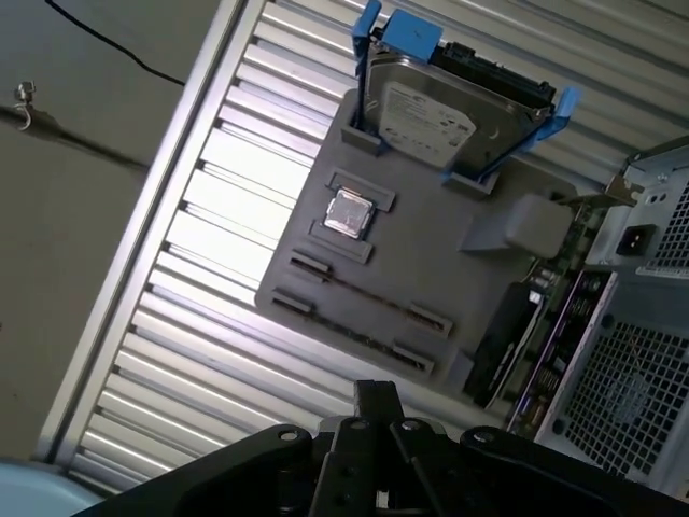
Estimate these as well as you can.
Input: Select false or true: the square chip @ (348,215) is to the right of the hard drive.
1. false
2. true
Output: 1.
Input: If a robot asked for the item further right, in the camera's view, chose wrongly, which did it take, the hard drive or the square chip @ (348,215)?
1. the hard drive
2. the square chip
Output: 2.
Input: Which of the square chip @ (348,215) or the hard drive leaves more empty space between itself and the top of the image?
1. the square chip
2. the hard drive
Output: 1.
